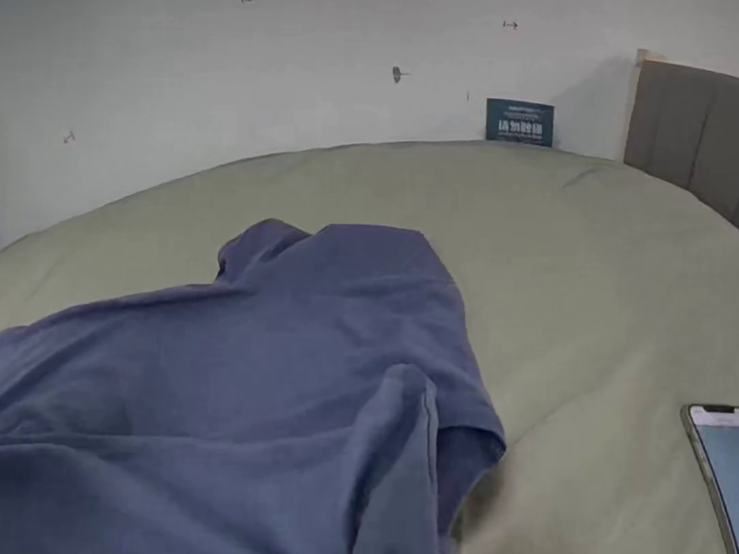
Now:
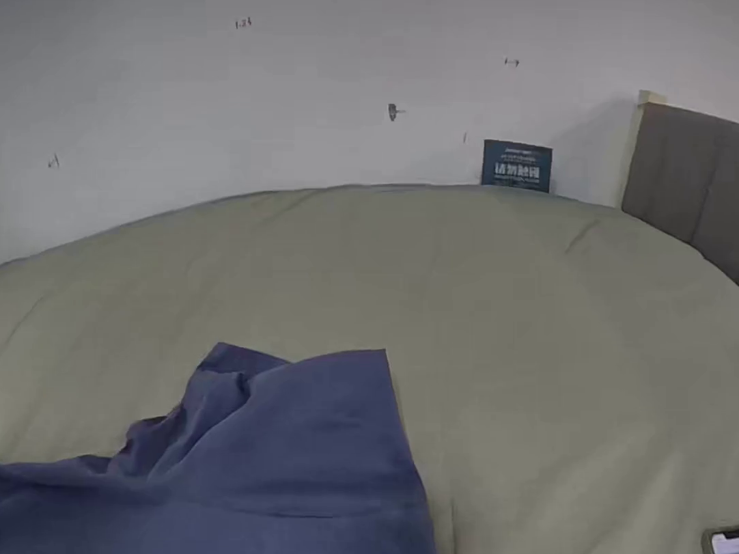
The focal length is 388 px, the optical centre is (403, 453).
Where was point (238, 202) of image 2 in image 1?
[251, 163]
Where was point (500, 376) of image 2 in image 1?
[486, 277]
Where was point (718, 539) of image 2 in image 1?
[696, 410]
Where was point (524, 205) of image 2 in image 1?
[526, 155]
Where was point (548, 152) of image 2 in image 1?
[549, 110]
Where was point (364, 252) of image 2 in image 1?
[369, 193]
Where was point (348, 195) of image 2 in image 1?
[356, 152]
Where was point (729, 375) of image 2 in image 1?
[712, 289]
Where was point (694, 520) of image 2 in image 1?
[672, 395]
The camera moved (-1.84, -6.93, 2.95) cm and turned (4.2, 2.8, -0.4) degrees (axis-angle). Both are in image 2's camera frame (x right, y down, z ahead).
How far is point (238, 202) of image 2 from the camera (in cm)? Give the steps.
Match in image 1: (251, 163)
Lens distortion: too large to triangulate
Depth ≈ 70.3 cm
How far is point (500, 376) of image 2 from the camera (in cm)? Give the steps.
Match in image 1: (486, 277)
Lens distortion: too large to triangulate
Depth ≈ 29.7 cm
